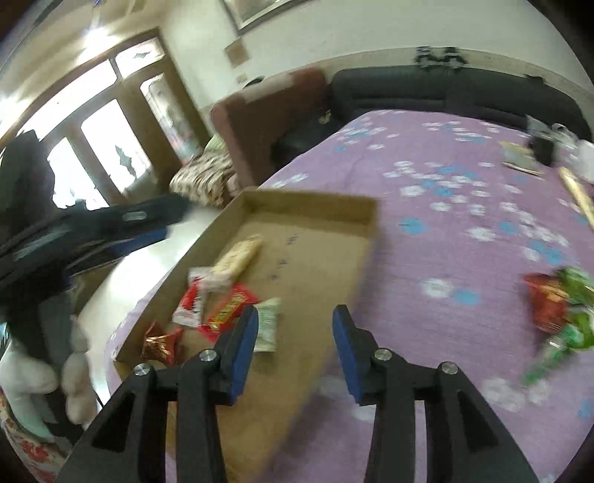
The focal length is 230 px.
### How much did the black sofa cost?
The photo can't tell me what the sofa cost.

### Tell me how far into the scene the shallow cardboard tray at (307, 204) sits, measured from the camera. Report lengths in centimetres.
Somewhere near 28.0 centimetres.

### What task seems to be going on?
Small wrapped snacks or sweets seem to be being moved into or out of an open cardboard box with a gripper.

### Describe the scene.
A black gripper with blue-lined fingertips is in front of a table covered with a purple floral cloth. An open cardboard box on the table holds several small wrapped items, and more shiny wrapped items lie on the cloth at the right. Behind the table are a dark sofa and a bright arched doorway or window with glass panes.

